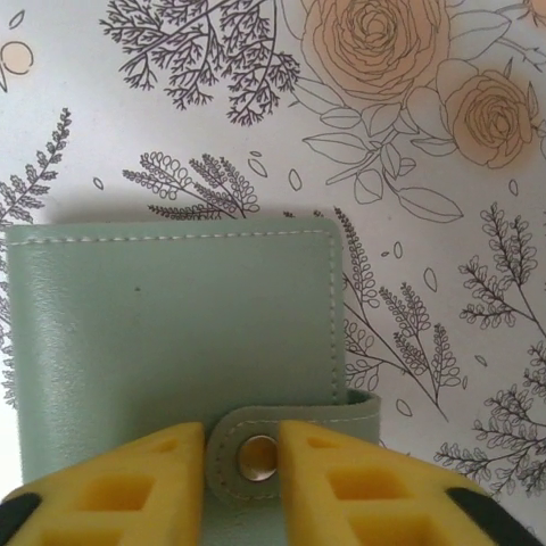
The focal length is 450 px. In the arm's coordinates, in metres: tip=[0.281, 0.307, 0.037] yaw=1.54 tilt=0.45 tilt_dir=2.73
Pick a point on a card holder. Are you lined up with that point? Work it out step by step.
Card holder: pixel (178, 320)
Spot straight below the gripper: (242, 441)
Offset right in the image ≈ -0.013 m
Offset up in the image ≈ 0.026 m
Image right, in the arm's axes = (cos(yaw), sin(yaw)) = (cos(1.54), sin(1.54)) = (0.031, 1.000)
Image up, in the arm's axes = (-sin(yaw), cos(yaw)) = (-1.000, 0.031)
Move = offset right * image right + offset up * image up = -0.013 * (0.031, 1.000) + 0.026 * (-1.000, 0.031) = (-0.026, -0.012) m
Target = tip + move = (0.281, 0.307) + (-0.026, -0.012) = (0.255, 0.295) m
Distance to move = sqrt((-0.026)^2 + (-0.012)^2) = 0.029 m
Lined up (within 0.02 m)? 0.029 >= 0.02, so no
